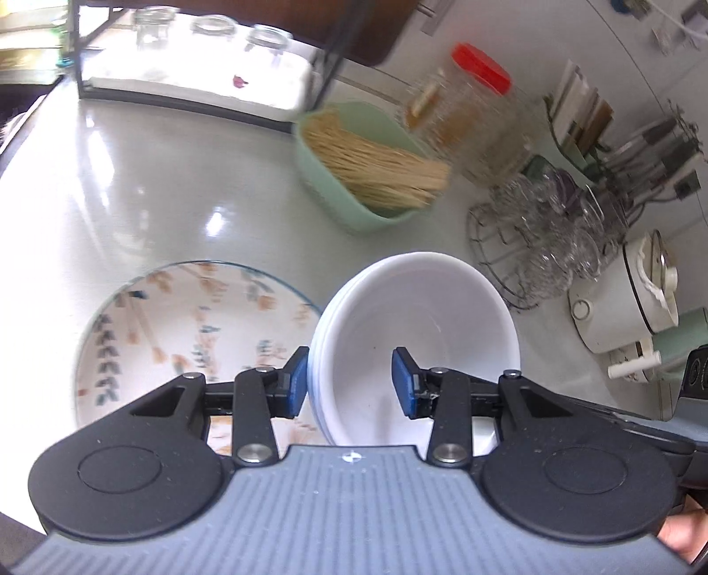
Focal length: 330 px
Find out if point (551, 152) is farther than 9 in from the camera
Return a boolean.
true
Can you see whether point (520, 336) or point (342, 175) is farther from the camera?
point (520, 336)
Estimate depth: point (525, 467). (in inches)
2.0 in
